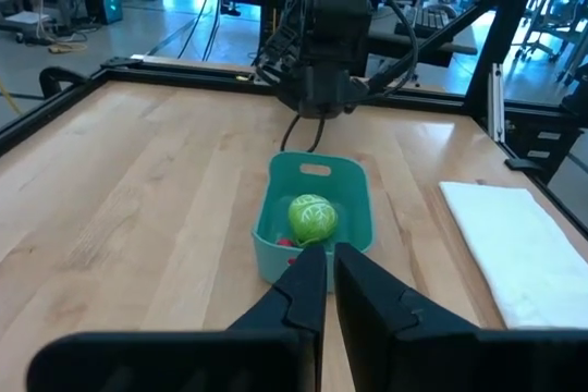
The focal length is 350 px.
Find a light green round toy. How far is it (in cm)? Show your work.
Position in the image: (313, 217)
Endpoints: (289, 224), (334, 211)
Size in the image = sqrt((334 - 289)**2 + (224 - 211)**2) = 47 px
True size ~ 4.5 cm
Depth = focal length * true size / size in the image = 350 * 4.5 / 47 = 33.5 cm
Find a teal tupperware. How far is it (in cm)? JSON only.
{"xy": [327, 175], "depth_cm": 40.0}
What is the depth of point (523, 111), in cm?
68.4
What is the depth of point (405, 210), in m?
0.42
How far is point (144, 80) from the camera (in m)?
0.67
